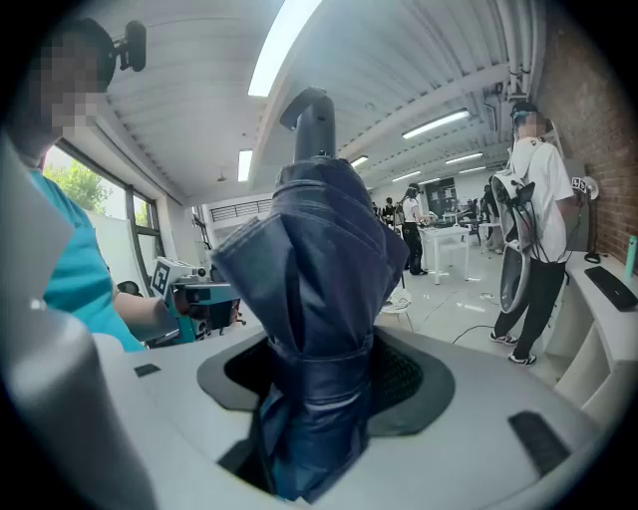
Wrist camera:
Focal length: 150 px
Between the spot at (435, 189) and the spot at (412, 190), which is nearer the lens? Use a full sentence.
Depth-wise, of the spot at (412, 190) and the spot at (435, 189), the nearer is the spot at (412, 190).
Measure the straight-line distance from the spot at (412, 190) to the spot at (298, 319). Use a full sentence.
The distance separating the spot at (412, 190) and the spot at (298, 319) is roughly 307 cm.
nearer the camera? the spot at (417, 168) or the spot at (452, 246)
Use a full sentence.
Looking at the spot at (417, 168) and the spot at (452, 246), what sits nearer the lens is the spot at (452, 246).
